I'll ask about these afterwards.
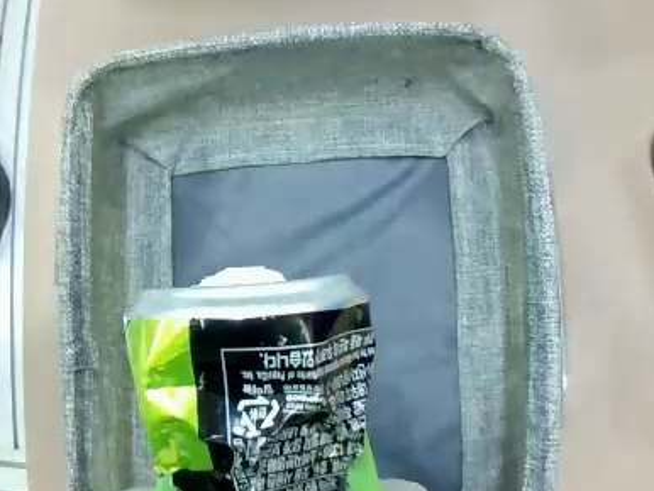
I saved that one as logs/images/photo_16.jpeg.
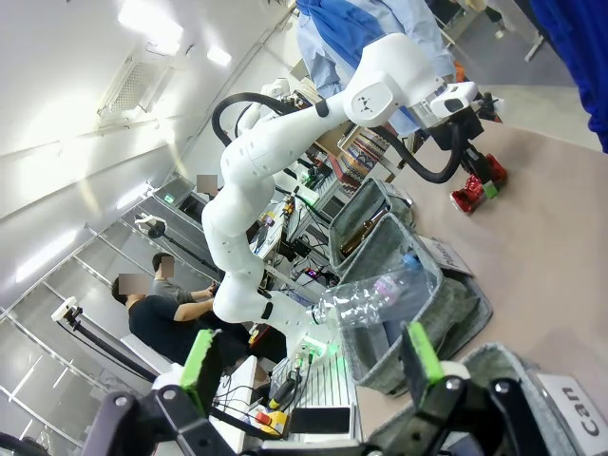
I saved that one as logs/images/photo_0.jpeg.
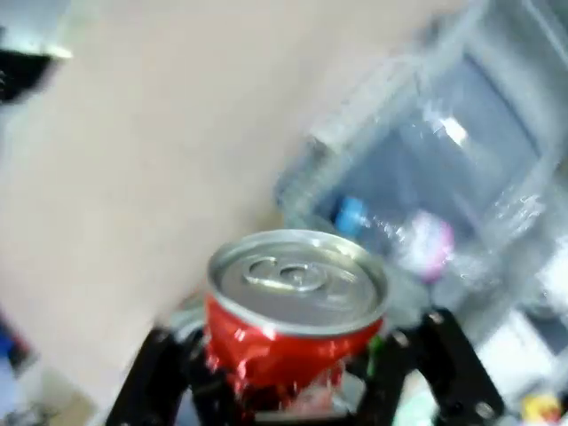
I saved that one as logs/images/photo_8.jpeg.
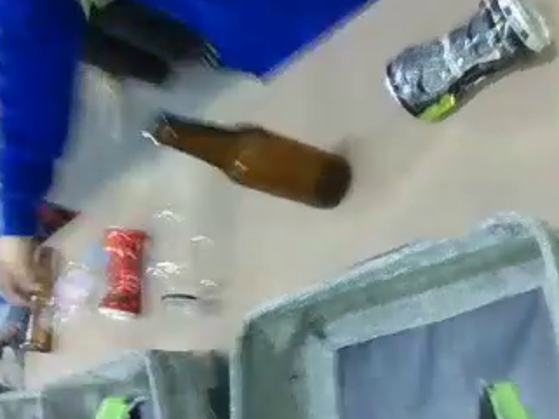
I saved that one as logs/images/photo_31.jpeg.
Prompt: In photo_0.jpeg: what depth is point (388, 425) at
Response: Maybe 375 millimeters.

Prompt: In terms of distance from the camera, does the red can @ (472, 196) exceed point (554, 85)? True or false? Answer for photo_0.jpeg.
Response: false

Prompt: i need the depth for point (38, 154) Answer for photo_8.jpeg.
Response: 324 millimeters from the camera.

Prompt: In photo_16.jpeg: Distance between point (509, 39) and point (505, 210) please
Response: Best guess: 120 millimeters.

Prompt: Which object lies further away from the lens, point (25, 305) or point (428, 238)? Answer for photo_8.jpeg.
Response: Point (25, 305) is deeper.

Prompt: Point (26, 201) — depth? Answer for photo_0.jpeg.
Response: Estimated at 2323 millimeters.

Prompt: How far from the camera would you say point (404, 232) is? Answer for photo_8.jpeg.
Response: Roughly 268 millimeters from the viewpoint.

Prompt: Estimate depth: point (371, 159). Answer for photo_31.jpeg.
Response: I'd say 567 millimeters.

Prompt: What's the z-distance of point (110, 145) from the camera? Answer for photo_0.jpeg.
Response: About 3209 millimeters.

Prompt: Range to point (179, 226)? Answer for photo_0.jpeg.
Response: About 4395 millimeters from the camera.

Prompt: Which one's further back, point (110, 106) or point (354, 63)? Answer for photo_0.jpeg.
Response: My answer is point (110, 106).

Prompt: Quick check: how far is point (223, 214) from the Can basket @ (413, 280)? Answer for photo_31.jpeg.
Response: Roughly 334 millimeters.

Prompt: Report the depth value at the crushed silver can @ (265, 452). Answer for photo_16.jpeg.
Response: It's 107 millimeters away.

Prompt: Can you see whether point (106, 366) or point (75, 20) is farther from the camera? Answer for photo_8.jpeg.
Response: I'd go with point (106, 366).

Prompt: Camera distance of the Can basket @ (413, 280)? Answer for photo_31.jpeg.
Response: The Can basket @ (413, 280) sits about 440 millimeters away.

